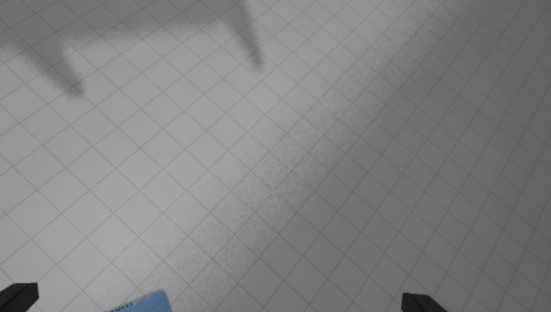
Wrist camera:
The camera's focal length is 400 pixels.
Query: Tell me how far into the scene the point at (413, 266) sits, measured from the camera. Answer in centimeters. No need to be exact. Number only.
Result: 26
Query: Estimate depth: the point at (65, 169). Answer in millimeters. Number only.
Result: 218
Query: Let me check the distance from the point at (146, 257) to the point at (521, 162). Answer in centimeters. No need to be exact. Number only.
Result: 29
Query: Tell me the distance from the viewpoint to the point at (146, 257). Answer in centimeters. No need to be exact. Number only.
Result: 21
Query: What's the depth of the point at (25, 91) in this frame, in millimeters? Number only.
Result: 230
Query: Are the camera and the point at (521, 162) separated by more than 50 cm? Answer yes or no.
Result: no
